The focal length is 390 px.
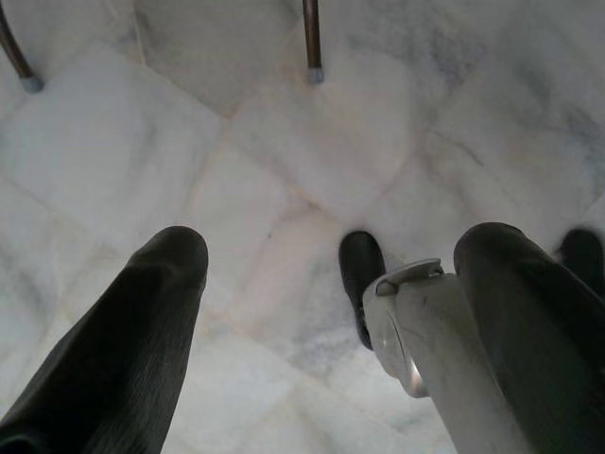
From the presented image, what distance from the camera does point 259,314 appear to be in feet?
2.001

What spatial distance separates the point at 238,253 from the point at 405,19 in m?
0.436

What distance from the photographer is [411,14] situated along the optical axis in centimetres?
57.1

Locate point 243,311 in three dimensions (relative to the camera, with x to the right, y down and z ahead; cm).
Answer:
(-9.9, 13.5, 61.1)

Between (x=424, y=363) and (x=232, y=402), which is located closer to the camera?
(x=424, y=363)

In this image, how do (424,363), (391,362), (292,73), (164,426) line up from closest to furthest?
(164,426) < (424,363) < (391,362) < (292,73)

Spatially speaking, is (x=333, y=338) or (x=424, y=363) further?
(x=333, y=338)

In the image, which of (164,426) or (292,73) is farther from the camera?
(292,73)

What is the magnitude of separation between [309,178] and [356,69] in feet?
0.585

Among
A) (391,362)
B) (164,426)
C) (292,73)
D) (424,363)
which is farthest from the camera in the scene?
(292,73)

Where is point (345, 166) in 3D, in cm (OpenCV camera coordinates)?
(6.1, -9.1, 59.1)

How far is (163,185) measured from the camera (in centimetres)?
60.3

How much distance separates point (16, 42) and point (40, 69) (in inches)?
2.08

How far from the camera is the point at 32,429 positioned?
0.211ft

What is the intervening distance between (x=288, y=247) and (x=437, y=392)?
0.441 meters

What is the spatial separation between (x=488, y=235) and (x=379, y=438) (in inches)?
24.47

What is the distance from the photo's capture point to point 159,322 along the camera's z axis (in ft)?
0.230

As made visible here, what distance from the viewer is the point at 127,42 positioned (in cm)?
59.0

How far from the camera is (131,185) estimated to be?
605mm

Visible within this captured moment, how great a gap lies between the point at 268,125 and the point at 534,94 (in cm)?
40.1

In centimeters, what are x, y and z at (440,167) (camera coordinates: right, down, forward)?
(20.6, -8.9, 58.6)

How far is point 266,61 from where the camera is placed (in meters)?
0.584

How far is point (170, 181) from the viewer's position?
0.602 metres
